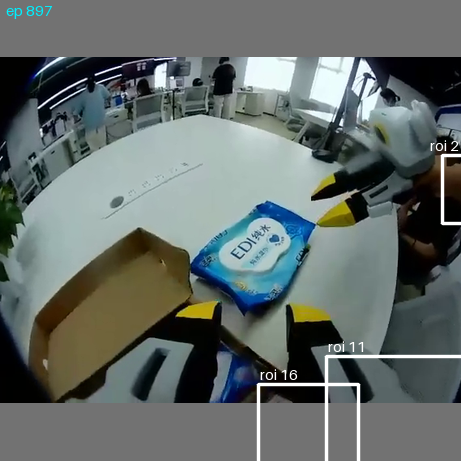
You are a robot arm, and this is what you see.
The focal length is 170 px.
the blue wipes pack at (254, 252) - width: 11.6 centimetres
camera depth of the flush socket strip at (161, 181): 37.1 centimetres
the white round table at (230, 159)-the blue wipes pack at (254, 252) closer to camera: the blue wipes pack
